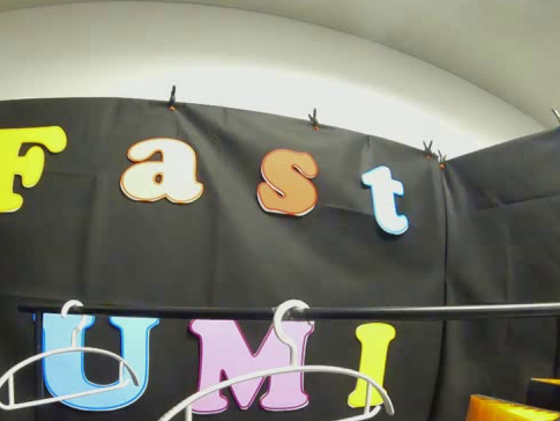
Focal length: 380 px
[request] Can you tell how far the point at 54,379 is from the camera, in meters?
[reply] 0.71
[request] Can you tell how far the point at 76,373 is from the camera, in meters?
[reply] 0.74
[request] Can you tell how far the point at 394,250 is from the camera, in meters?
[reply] 1.23
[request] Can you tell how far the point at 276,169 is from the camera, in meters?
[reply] 1.20
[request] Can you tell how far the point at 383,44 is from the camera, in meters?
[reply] 2.00
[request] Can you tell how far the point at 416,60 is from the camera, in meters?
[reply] 2.03
